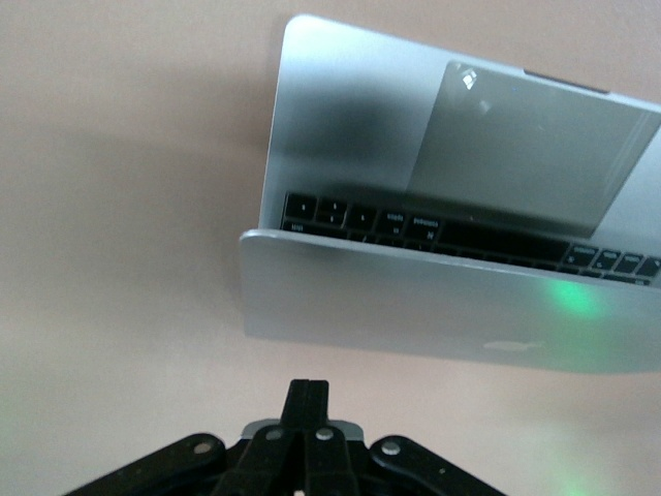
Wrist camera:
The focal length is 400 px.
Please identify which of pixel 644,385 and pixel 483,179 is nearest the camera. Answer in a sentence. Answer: Pixel 483,179 is nearer.
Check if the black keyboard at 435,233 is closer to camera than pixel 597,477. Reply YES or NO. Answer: YES
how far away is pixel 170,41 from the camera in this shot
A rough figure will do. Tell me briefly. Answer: 198mm.
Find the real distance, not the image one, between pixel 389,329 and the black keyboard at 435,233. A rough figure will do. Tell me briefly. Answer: approx 83mm
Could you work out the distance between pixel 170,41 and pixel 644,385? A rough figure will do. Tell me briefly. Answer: Roughly 463mm.
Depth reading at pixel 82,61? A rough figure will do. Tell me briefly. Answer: Looks like 200mm.
